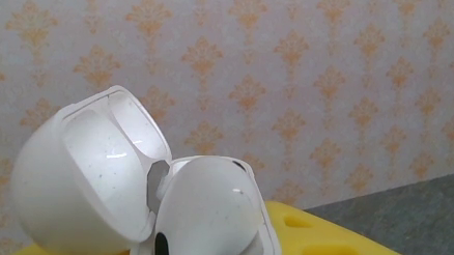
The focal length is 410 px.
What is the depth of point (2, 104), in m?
0.506
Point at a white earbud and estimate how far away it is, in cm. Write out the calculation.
Position in the image: (210, 213)
Endpoints: (158, 215), (261, 215)
Span in the image = 261 - 158 = 103 px
True span: about 1.6 cm
Distance from the camera = focal length * true span / span in the image = 410 * 1.6 / 103 = 6.4 cm
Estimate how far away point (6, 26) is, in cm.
48.7
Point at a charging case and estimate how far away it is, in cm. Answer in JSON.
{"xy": [81, 192], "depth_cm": 5.5}
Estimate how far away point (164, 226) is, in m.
0.060
